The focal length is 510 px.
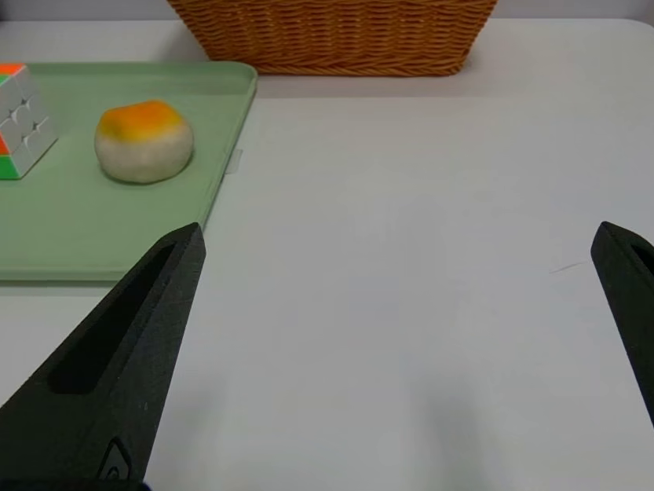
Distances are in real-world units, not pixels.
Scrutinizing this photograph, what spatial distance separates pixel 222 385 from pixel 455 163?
219 mm

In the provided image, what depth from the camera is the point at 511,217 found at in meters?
0.302

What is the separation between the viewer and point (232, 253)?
28.8cm

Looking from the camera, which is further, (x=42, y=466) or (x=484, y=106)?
(x=484, y=106)

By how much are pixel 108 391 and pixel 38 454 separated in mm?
12

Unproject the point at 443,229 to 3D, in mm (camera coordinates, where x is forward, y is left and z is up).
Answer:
(297, -68, 9)

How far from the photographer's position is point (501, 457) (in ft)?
0.626

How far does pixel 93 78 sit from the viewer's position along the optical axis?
46.8cm

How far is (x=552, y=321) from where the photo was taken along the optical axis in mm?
240

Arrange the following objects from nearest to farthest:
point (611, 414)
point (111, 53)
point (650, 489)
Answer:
point (650, 489), point (611, 414), point (111, 53)

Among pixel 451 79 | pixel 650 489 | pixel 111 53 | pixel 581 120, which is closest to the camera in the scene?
pixel 650 489

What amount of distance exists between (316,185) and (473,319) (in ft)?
0.465

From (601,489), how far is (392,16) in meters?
0.358

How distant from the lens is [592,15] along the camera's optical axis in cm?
56.8

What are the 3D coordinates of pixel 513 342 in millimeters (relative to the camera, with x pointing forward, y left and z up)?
(232, -87, -45)

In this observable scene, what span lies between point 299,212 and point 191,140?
9.5cm

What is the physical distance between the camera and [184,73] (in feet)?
1.516

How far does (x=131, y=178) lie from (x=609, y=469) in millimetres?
302

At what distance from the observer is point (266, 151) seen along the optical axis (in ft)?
1.215

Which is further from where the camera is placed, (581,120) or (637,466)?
(581,120)

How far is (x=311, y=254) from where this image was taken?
0.933 ft

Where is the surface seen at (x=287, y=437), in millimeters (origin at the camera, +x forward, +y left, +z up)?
(202, 15, -77)

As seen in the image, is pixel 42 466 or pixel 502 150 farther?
pixel 502 150
